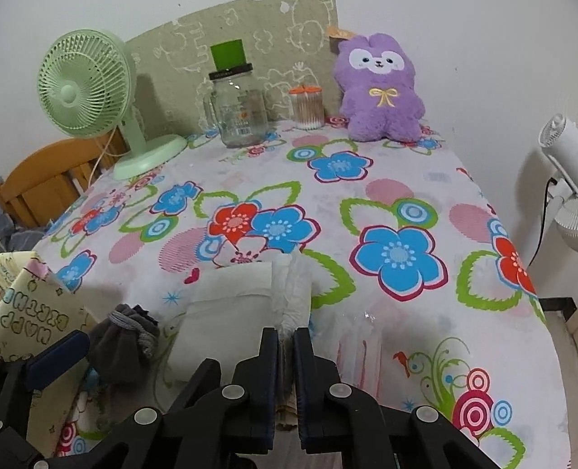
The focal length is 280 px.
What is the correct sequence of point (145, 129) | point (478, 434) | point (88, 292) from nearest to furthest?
point (478, 434) < point (88, 292) < point (145, 129)

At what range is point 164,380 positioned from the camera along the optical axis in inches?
6.15

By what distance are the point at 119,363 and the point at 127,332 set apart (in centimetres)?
2.2

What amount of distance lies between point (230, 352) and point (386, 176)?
0.263m

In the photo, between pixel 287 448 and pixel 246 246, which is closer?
pixel 287 448

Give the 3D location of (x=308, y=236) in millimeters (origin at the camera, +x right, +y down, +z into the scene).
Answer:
(17, 2, 248)

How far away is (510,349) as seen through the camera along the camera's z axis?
0.132 metres

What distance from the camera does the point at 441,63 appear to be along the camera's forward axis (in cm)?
40.8

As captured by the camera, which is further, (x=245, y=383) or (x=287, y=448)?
(x=287, y=448)

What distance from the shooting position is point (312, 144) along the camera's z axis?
1.375 ft

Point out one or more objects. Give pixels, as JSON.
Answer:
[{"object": "clear plastic packet", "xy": [357, 345]}]

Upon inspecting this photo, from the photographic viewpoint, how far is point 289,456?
0.362 ft

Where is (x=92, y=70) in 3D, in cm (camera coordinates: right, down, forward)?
(-29.8, -26.9, 29.7)

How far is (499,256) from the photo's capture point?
0.640 feet

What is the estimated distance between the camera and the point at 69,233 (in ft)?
1.165

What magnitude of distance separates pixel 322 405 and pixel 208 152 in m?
0.473

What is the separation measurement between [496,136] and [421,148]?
0.295 meters

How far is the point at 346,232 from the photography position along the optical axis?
24.5cm
